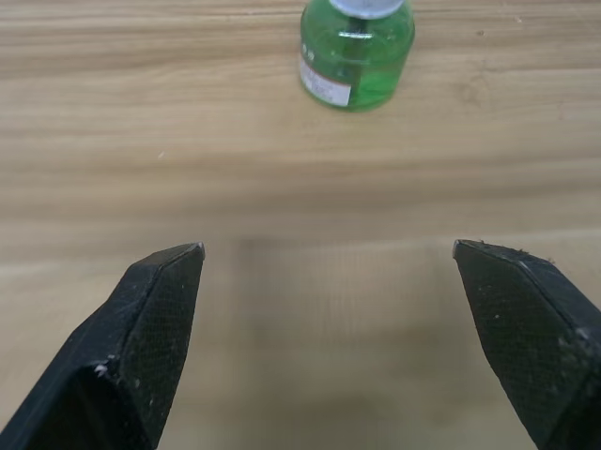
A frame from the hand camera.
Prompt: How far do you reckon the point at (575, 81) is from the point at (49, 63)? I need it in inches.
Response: approx. 9.2 in

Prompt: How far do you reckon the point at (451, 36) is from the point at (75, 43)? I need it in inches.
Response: approx. 6.8 in

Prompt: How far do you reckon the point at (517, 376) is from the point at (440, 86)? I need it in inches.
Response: approx. 5.0 in

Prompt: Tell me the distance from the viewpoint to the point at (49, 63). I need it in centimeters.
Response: approx. 16.2 cm

